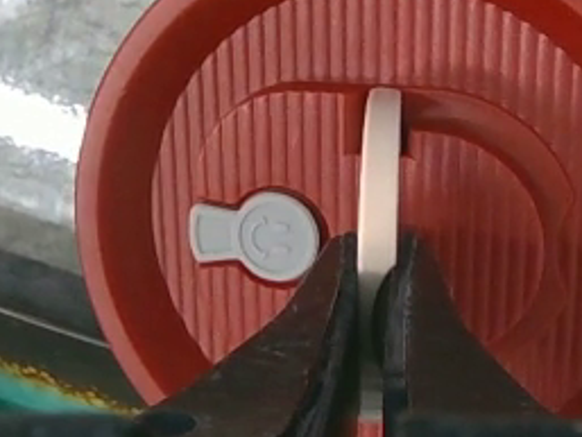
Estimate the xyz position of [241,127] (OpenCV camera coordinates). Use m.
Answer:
(-0.009, -0.016, 0.160)

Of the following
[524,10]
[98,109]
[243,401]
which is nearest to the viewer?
[243,401]

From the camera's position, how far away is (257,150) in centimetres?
16.0

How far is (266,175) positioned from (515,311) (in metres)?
0.050

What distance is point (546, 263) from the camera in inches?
5.93

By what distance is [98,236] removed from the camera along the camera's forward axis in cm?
16.8

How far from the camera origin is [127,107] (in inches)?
6.40

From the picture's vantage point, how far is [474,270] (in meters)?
0.155

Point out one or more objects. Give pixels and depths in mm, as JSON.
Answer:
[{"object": "red-lidded round container", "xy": [555, 152], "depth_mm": 146}]

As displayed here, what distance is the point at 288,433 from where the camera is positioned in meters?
0.075

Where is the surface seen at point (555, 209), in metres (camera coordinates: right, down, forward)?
(0.045, -0.001, 0.147)

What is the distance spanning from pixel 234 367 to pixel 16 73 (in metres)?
0.167

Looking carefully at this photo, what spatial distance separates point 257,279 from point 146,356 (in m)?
0.024

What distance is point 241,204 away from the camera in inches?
6.42

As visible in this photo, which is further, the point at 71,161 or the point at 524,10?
the point at 71,161

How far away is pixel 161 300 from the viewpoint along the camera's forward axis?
0.173m
